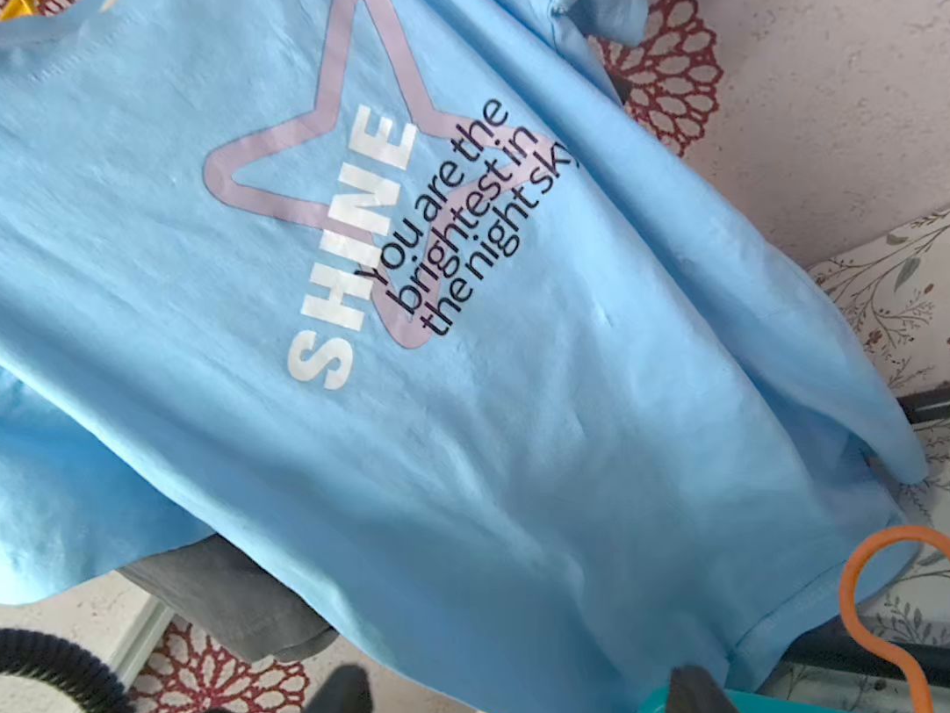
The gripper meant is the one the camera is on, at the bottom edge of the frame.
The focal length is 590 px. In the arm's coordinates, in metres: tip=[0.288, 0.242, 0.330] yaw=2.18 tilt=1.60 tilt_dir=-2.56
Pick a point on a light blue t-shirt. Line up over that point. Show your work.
Light blue t-shirt: pixel (265, 254)
Where the gripper would land: below the picture
Error right in the picture ≈ -0.071 m
Error up in the picture ≈ 0.231 m
Picture right, in the arm's axes = (cos(yaw), sin(yaw)) = (cos(2.18), sin(2.18)) = (-0.572, 0.820)
Picture up, in the arm's axes = (-sin(yaw), cos(yaw)) = (-0.820, -0.572)
Move = error right × picture right + error up × picture up = -0.071 × (-0.572, 0.820) + 0.231 × (-0.820, -0.572) = (-0.149, -0.190) m
Goal = tip + move = (0.288, 0.242) + (-0.149, -0.190) = (0.139, 0.052) m
Distance to move = √((-0.149)² + (-0.190)²) = 0.241 m
Lined up before the move (within 0.02 m)? 0.241 ≥ 0.02, so no
